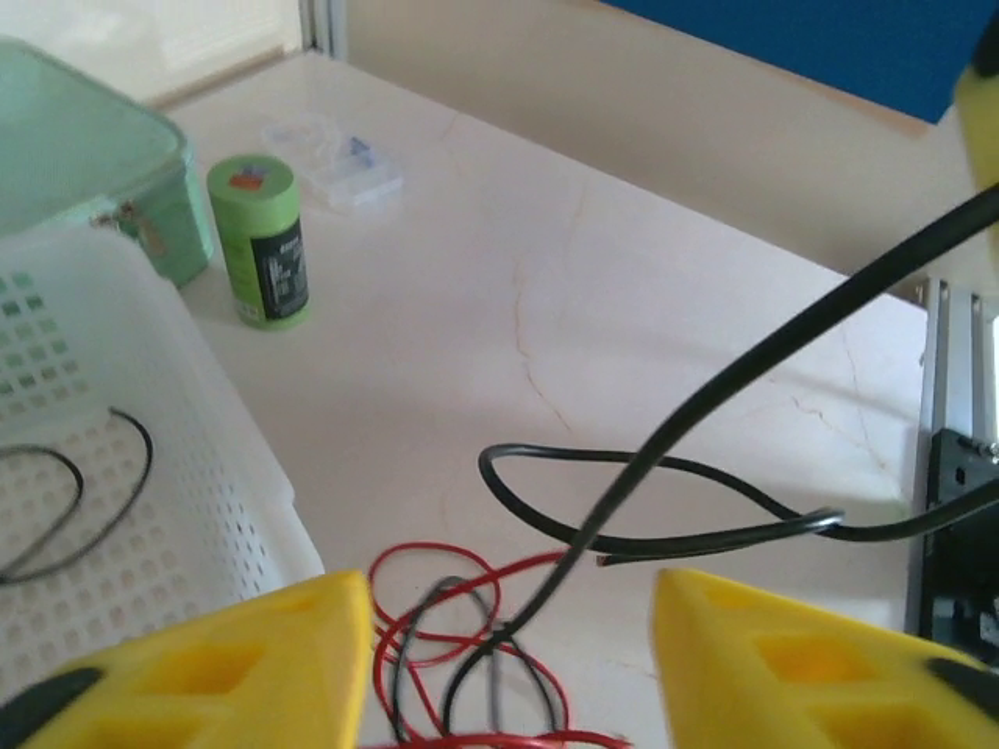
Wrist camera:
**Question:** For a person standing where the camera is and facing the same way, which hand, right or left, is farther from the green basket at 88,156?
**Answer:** right

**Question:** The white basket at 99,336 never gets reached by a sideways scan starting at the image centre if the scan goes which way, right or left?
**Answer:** right

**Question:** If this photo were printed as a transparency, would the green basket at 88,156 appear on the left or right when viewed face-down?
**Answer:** right

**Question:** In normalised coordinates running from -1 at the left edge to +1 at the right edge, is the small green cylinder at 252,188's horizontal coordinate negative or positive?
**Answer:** negative

